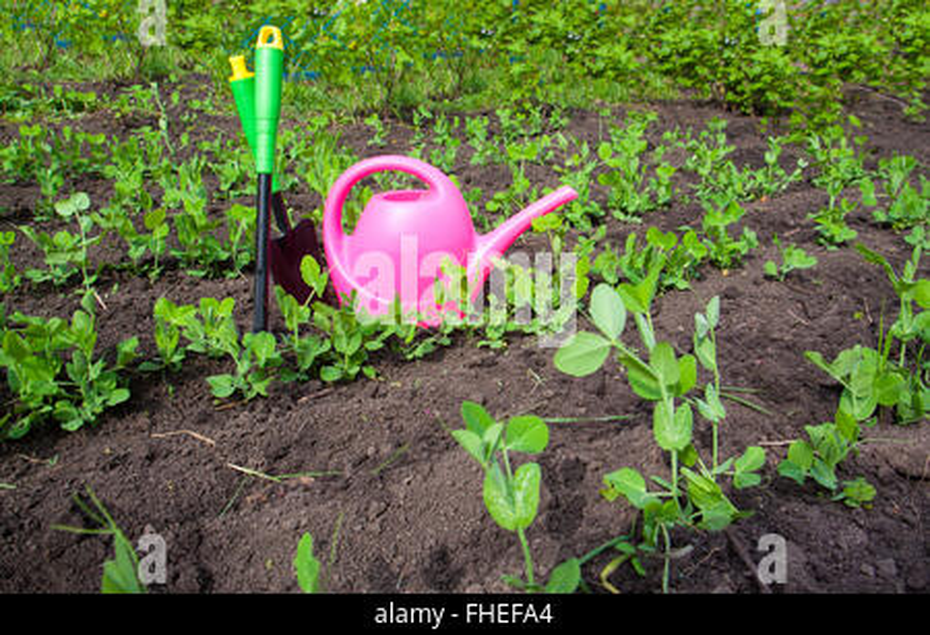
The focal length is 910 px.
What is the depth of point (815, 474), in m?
0.67
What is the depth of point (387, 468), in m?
0.74
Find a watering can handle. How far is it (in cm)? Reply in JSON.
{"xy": [366, 170], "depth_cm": 91.9}
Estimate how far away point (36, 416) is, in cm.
77.2
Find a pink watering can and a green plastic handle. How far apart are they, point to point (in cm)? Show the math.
Pink watering can: pixel (414, 238), depth ≈ 90.9 cm
Green plastic handle: pixel (267, 96), depth ≈ 80.8 cm
Difference in the image plane ≈ 17.1 cm
Depth difference = 90.9 − 80.8 = 10.1 cm
Total distance = √(difference in the image plane² + depth difference²) = √(17.1² + 10.1²) = 19.9 cm
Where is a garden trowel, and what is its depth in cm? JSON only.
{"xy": [269, 189], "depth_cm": 80.2}
